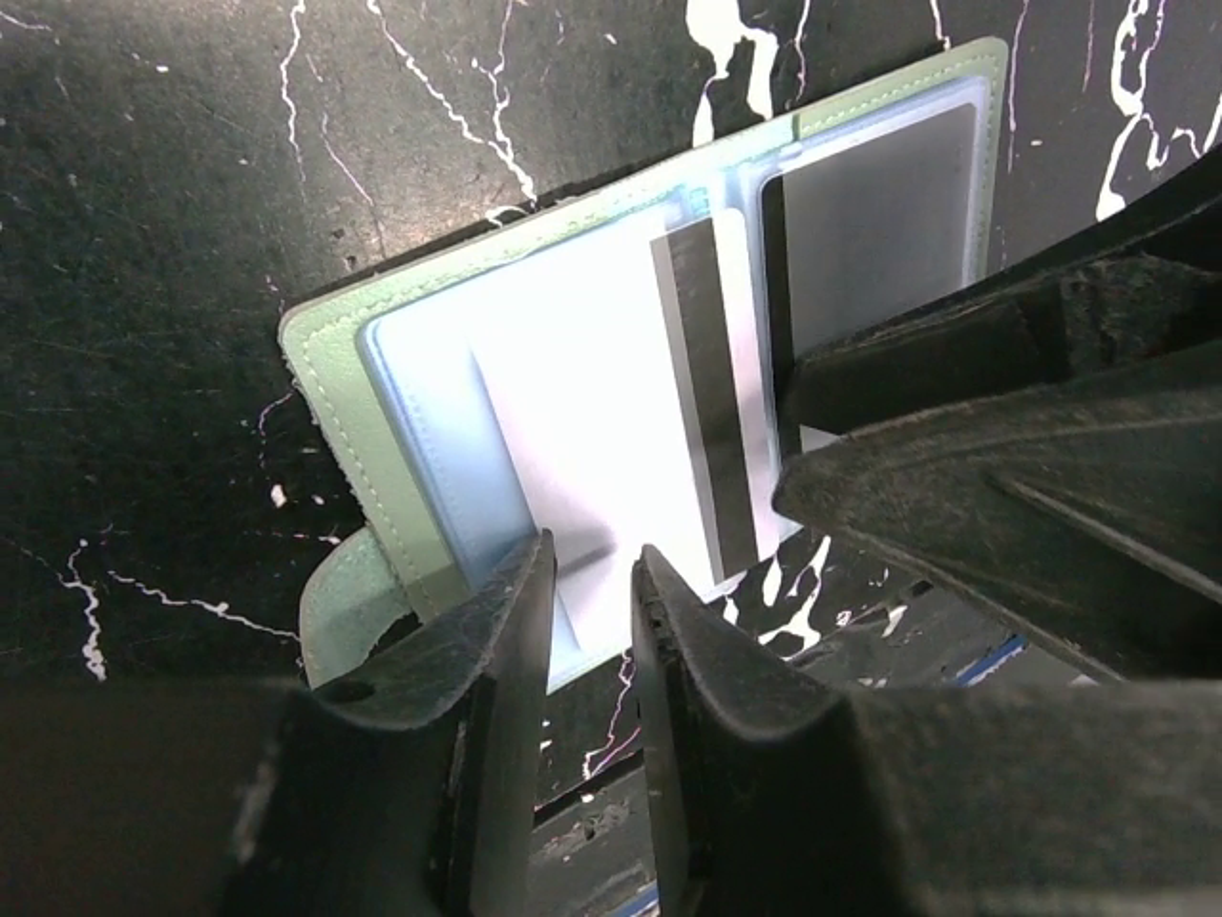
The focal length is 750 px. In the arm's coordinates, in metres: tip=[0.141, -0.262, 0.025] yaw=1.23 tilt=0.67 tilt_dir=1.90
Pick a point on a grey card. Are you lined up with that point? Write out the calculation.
Grey card: pixel (879, 213)
Going straight down, the gripper lands at: (572, 543)
Gap right in the image ≈ 0.075 m
Gap up in the image ≈ 0.060 m
Image right, in the arm's axes = (cos(yaw), sin(yaw)) = (cos(1.23), sin(1.23)) = (0.334, 0.942)
Image up, in the arm's axes = (-sin(yaw), cos(yaw)) = (-0.942, 0.334)
Move = gap right × image right + gap up × image up = 0.075 × (0.334, 0.942) + 0.060 × (-0.942, 0.334) = (-0.031, 0.091) m
New position = tip + move = (0.141, -0.262) + (-0.031, 0.091) = (0.110, -0.171) m
Distance to move = √((-0.031)² + 0.091²) = 0.096 m
Lined up (within 0.02 m)? 0.096 ≥ 0.02, so no
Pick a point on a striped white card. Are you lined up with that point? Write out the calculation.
Striped white card: pixel (575, 423)
Going straight down, the gripper lands at: (572, 543)
Gap right in the image ≈ 0.001 m
Gap up in the image ≈ 0.027 m
Image right, in the arm's axes = (cos(yaw), sin(yaw)) = (cos(1.23), sin(1.23)) = (0.334, 0.942)
Image up, in the arm's axes = (-sin(yaw), cos(yaw)) = (-0.942, 0.334)
Move = gap right × image right + gap up × image up = 0.001 × (0.334, 0.942) + 0.027 × (-0.942, 0.334) = (-0.025, 0.010) m
New position = tip + move = (0.141, -0.262) + (-0.025, 0.010) = (0.116, -0.252) m
Distance to move = √((-0.025)² + 0.010²) = 0.027 m
Lined up (within 0.02 m)? 0.027 ≥ 0.02, so no
